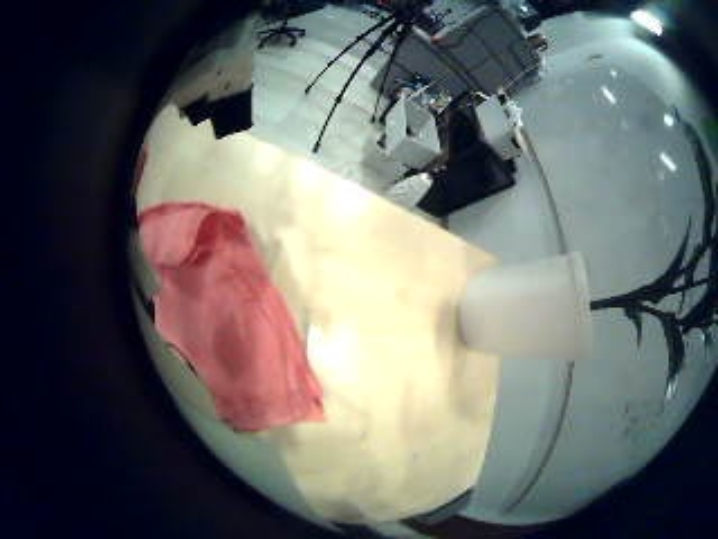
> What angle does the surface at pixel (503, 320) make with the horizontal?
87°
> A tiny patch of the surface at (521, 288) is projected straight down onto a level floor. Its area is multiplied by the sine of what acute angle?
0°
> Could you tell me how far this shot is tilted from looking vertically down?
19°
